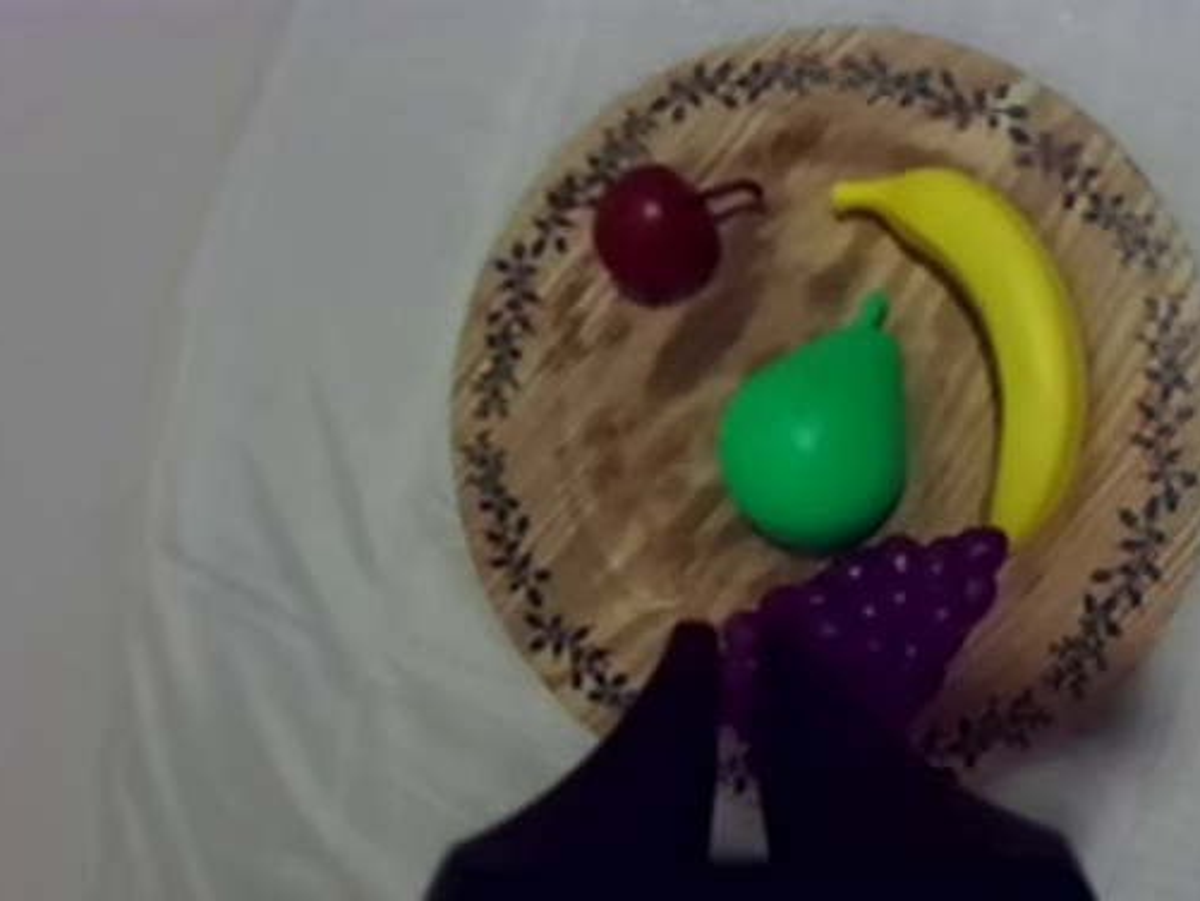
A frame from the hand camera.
**Can you tell whether the pear is broader than 6 inches?**
no

**Taking depth into account, what's the distance between the pear at pixel (810,427) and the banana at pixel (952,216), in inches? Just the number.**
3.9

**I want to know how far the banana is from the camera. (Unit: inches) Just the number.**
13.0

**Of the round wooden board and the pear, which is a longer way from the camera?**
round wooden board

